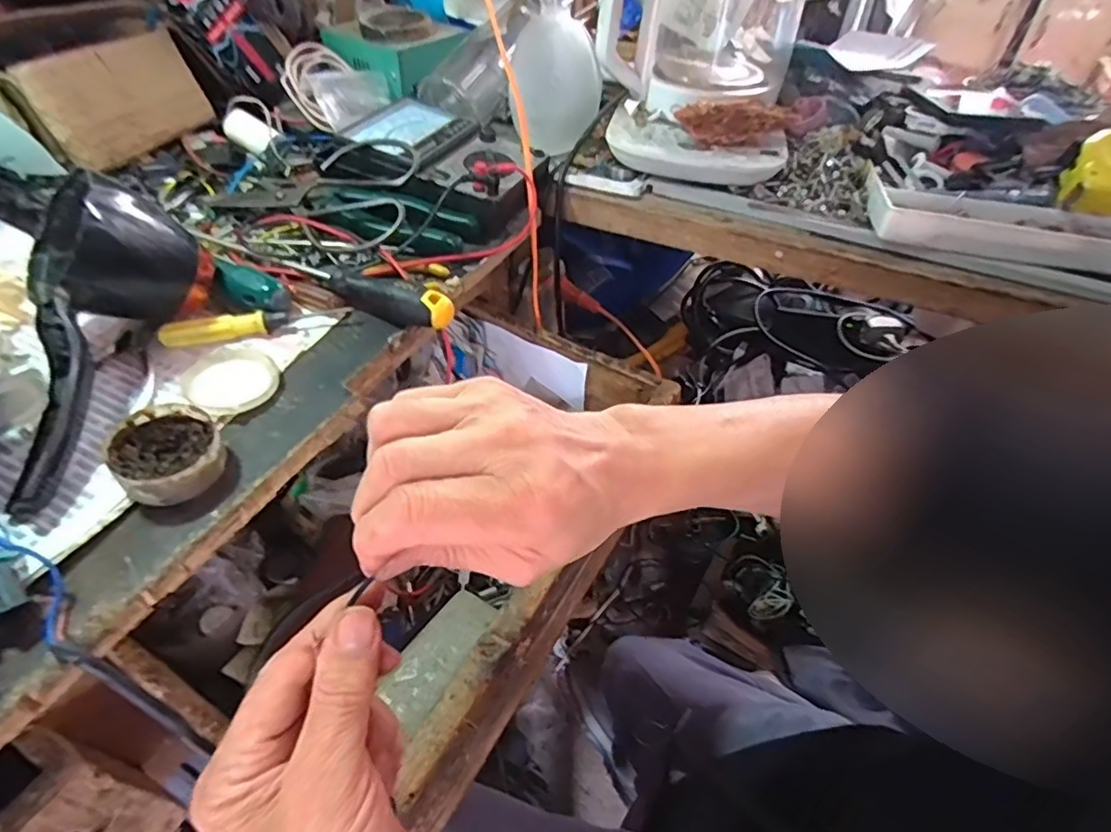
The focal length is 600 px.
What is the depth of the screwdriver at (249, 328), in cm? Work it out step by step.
Edges: (156, 338), (340, 314)
True span across the line of sight ~ 13.0 cm
Span in pixels = sqrt((340 - 156)**2 + (338 - 314)**2) = 186 px
Distance from the camera = focal length * true span / span in pixels = 600 * 13.0 / 186 = 41.9 cm
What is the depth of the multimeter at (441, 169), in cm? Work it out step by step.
Edges: (352, 124), (524, 207)
True span across the line of sight ~ 17.7 cm
Span in pixels = sqrt((524 - 352)**2 + (207 - 124)**2) = 191 px
Distance from the camera = focal length * true span / span in pixels = 600 * 17.7 / 191 = 55.6 cm
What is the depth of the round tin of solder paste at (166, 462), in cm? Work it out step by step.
Edges: (105, 453), (228, 453)
True span across the line of sight ~ 6.9 cm
Span in pixels = 228 - 105 = 123 px
Distance from the camera = focal length * true span / span in pixels = 600 * 6.9 / 123 = 33.7 cm
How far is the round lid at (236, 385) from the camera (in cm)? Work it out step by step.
Edges: (180, 381), (280, 381)
True span across the line of sight ~ 6.5 cm
Span in pixels = 280 - 180 = 100 px
Distance from the camera = focal length * true span / span in pixels = 600 * 6.5 / 100 = 39.0 cm
